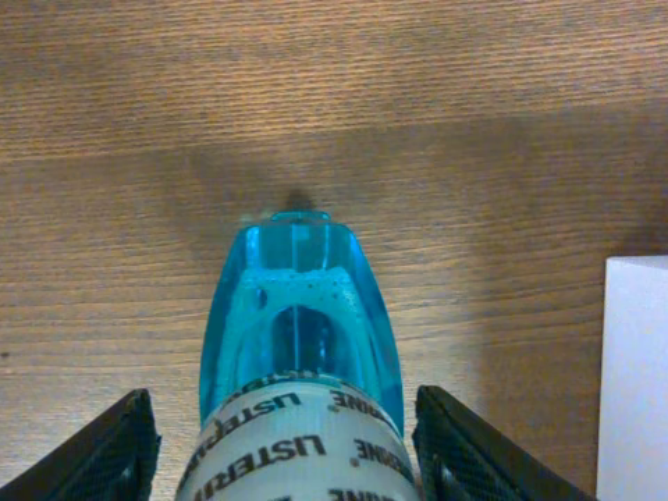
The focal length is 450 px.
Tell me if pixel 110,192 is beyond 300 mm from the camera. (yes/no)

No

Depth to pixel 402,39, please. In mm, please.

204 mm

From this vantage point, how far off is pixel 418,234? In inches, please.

8.4 in

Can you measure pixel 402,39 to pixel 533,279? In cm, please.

12.5 cm

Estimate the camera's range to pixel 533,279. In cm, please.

21.9 cm

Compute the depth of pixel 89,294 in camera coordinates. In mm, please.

206 mm

